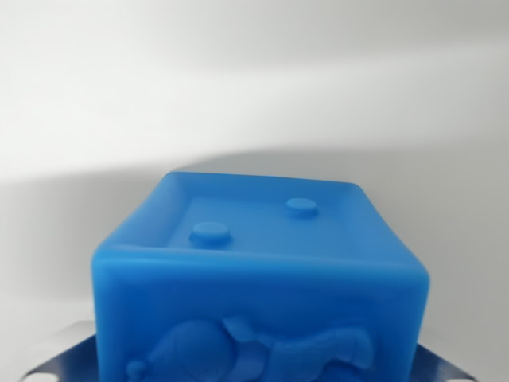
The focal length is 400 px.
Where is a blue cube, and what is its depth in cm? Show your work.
Position in the image: (235, 278)
Edges: (93, 276), (428, 276)
Size in pixels = 428 − 93 = 335 px
Actual size ≈ 5.6 cm
Distance from the camera = focal length × actual size ÷ size in pixels = 400 × 5.6 ÷ 335 = 6.7 cm
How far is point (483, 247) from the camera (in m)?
0.118
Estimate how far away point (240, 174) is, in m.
0.102
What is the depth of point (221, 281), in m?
0.067
